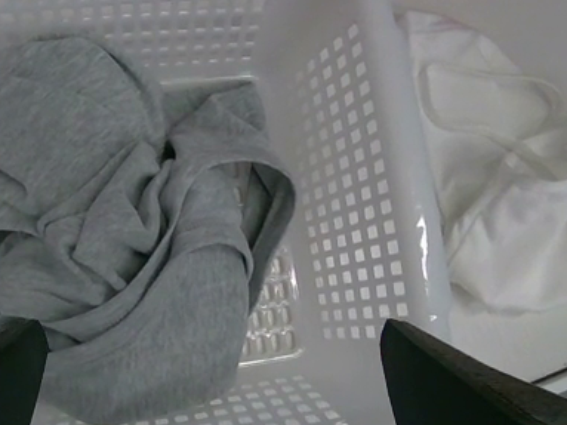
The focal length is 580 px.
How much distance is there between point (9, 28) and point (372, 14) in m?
0.188

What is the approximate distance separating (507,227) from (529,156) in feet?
0.192

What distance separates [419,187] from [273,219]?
91 mm

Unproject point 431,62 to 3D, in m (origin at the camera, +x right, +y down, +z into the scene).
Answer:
(0.101, -0.102, 0.424)

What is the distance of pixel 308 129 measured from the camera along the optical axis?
353 mm

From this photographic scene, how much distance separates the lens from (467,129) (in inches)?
16.65

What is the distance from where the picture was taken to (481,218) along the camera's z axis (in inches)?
15.14

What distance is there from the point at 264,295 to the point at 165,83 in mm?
148

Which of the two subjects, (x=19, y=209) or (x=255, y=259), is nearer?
(x=19, y=209)

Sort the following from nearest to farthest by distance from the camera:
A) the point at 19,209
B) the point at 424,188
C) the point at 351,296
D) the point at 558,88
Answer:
the point at 19,209 → the point at 424,188 → the point at 351,296 → the point at 558,88

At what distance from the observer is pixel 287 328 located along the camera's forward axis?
0.362m

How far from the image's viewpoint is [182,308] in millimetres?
284

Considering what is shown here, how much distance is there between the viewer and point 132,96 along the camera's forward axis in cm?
30.3

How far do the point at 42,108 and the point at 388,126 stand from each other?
0.167m

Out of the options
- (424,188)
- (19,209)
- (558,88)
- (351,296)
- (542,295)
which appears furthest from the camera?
(558,88)

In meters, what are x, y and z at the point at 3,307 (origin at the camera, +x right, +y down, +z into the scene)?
(-0.136, 0.046, 0.266)

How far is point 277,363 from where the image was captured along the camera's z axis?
35.4 cm

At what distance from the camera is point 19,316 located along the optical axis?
0.267 metres

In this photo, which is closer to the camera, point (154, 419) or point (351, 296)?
point (154, 419)

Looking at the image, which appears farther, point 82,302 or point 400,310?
point 400,310

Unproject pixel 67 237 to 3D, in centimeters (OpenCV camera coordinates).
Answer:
(-9.7, 1.1, 25.2)

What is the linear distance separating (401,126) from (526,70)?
20.0 centimetres

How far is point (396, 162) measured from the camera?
11.51 inches
